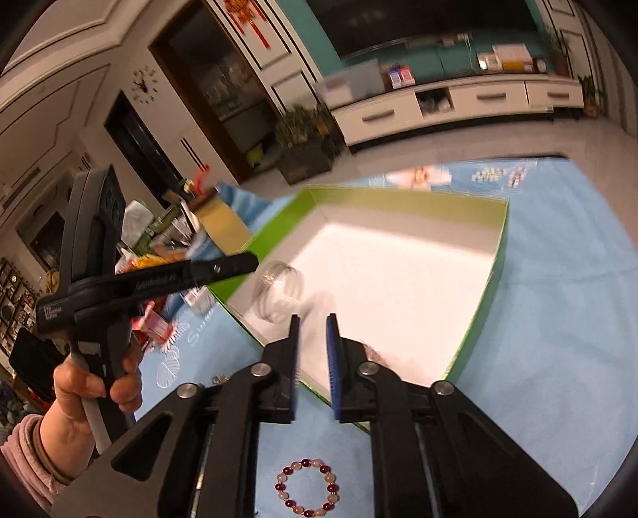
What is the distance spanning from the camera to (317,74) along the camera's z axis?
1532 millimetres

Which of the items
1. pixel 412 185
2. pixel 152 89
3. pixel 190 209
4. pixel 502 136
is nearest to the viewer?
pixel 412 185

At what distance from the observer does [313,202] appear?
365 mm

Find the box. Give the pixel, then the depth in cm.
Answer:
[399, 203], 26.1 cm

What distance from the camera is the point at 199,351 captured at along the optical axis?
0.325m

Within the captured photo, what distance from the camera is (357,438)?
16.0 centimetres

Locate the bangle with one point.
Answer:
(279, 295)

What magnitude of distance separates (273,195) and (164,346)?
164.3 centimetres

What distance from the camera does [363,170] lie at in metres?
1.495

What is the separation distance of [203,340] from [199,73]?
4308mm

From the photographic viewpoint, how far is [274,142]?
3390 millimetres

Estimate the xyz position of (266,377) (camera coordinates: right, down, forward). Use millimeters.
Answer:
(-16, 40, 75)

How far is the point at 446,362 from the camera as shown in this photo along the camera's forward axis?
168 millimetres

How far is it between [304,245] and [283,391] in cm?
30.8

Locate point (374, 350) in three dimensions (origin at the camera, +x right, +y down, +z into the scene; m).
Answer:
(0.054, 0.083, 0.210)

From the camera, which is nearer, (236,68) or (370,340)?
(370,340)

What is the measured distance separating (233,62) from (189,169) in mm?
2042

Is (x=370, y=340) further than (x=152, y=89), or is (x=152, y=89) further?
(x=152, y=89)

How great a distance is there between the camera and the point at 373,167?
1464mm
